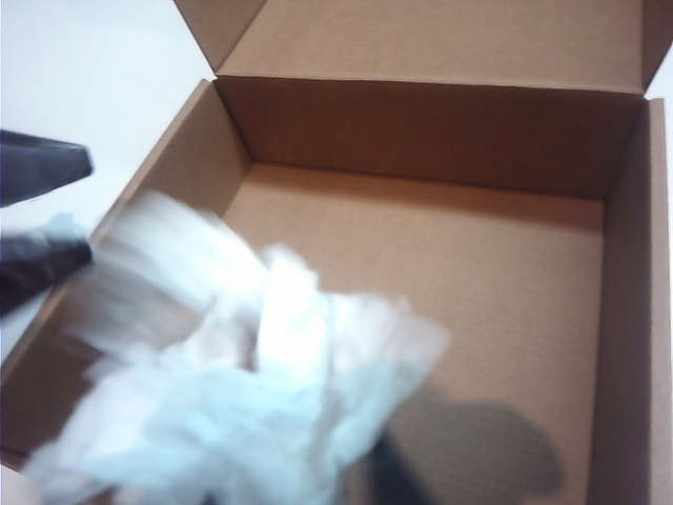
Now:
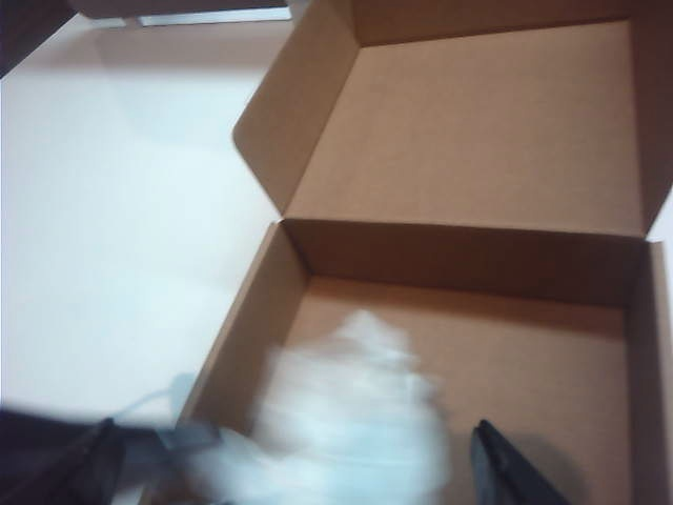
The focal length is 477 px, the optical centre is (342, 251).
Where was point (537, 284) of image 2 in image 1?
[510, 168]
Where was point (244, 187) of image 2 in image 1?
[187, 71]
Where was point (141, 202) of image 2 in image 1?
[68, 84]
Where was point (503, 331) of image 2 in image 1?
[465, 223]
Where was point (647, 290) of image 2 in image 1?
[641, 157]
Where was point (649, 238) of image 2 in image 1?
[648, 95]
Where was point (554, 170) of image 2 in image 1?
[543, 25]
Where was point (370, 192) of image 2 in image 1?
[323, 48]
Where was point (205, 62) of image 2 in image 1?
out of view
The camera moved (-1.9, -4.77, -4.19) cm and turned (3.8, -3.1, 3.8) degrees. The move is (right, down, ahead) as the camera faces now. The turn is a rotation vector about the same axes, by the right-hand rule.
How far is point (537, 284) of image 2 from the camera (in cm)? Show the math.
Same point in image 1: (510, 168)
Lens distortion: small
Corrected for the turn = (510, 168) rotated by (-3.8, 3.1, -3.8) degrees = (533, 187)
Parallax in y = 187 − 284 = -97 px
Pixels from centre = 187 − 251 = -64 px
Depth = (focal length × move down − pixels from centre × move ahead) ÷ parallax = (477 × (-4.77) − (-64) × (-4.19)) ÷ (-97) = (-2275.29 − 268.16) ÷ (-97) = -2543.45 ÷ (-97) = 26.2 cm
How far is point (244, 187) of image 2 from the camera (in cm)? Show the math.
Same point in image 1: (187, 71)
Lens distortion: small
Corrected for the turn = (187, 71) rotated by (-3.8, 3.1, -3.8) degrees = (208, 118)
Parallax in y = 118 − 187 = -69 px
Pixels from centre = 118 − 251 = -133 px
Depth = (focal length × move down − pixels from centre × move ahead) ÷ parallax = (477 × (-4.77) − (-133) × (-4.19)) ÷ (-69) = (-2275.29 − 557.27) ÷ (-69) = -2832.56 ÷ (-69) = 41.1 cm
